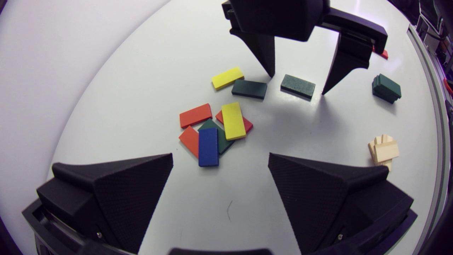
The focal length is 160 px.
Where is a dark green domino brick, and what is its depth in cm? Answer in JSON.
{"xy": [249, 89], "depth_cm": 19.4}
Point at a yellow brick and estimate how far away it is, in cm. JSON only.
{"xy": [224, 80], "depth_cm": 21.3}
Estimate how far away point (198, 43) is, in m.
0.285
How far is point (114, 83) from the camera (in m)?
0.325
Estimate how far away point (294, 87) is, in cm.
17.8
